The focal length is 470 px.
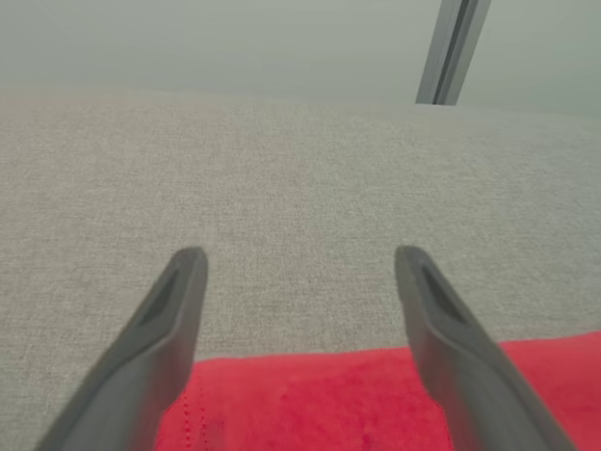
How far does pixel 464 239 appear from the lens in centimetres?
23.9

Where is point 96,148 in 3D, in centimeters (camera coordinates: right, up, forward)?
(-12.3, 4.6, 28.7)

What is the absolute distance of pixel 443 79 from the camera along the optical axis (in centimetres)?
69.0

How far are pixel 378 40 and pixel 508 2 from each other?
183mm

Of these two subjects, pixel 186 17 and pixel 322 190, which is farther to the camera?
pixel 186 17

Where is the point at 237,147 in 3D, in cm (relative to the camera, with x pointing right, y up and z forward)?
(-4.0, 4.9, 30.2)

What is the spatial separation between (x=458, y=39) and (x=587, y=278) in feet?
1.74

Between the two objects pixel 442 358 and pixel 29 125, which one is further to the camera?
pixel 29 125

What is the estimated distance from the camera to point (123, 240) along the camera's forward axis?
0.722ft

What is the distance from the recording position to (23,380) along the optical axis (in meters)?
0.16

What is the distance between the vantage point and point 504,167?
12.03 inches

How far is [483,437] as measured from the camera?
6.4 cm

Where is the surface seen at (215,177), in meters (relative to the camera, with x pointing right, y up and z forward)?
(-0.048, 0.027, 0.268)

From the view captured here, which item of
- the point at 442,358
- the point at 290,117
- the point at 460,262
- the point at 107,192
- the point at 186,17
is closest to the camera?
the point at 442,358

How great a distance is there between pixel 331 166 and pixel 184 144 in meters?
0.10

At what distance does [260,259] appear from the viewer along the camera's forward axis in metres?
0.22

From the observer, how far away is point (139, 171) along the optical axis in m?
0.27

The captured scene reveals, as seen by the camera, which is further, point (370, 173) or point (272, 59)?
point (272, 59)

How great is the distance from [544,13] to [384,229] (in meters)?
0.58

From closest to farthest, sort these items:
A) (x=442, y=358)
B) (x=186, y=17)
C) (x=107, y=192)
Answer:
1. (x=442, y=358)
2. (x=107, y=192)
3. (x=186, y=17)

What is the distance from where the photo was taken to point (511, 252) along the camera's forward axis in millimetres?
233

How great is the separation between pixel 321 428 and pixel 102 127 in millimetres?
252

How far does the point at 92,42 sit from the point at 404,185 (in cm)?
50.8
